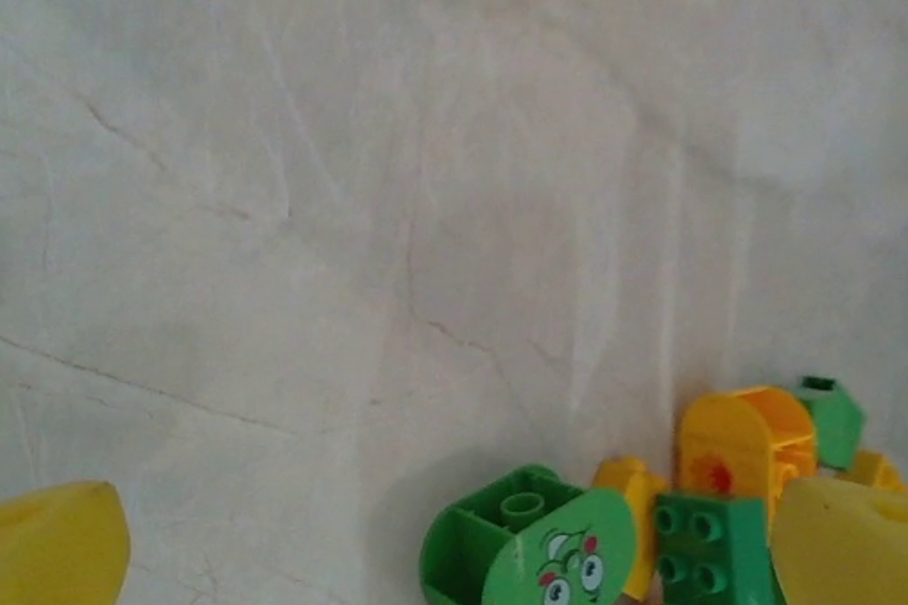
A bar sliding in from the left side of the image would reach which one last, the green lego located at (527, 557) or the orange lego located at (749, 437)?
The orange lego
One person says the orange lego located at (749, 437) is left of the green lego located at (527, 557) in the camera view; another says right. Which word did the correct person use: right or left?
Right
